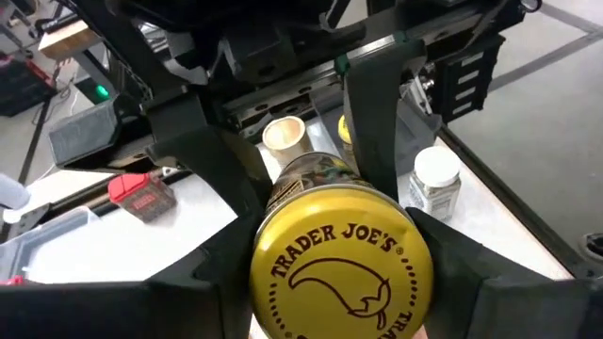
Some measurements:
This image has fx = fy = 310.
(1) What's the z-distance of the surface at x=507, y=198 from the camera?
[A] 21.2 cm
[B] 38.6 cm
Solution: [B] 38.6 cm
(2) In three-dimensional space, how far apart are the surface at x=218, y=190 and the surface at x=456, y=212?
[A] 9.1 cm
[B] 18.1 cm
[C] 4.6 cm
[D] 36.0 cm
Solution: [D] 36.0 cm
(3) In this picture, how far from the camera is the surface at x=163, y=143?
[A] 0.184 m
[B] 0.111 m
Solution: [B] 0.111 m
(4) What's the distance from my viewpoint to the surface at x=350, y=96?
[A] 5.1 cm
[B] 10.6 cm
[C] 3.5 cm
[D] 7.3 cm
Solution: [B] 10.6 cm
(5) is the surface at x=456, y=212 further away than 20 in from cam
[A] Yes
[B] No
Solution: [B] No
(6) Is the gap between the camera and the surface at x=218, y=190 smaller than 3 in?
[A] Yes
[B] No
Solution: [B] No
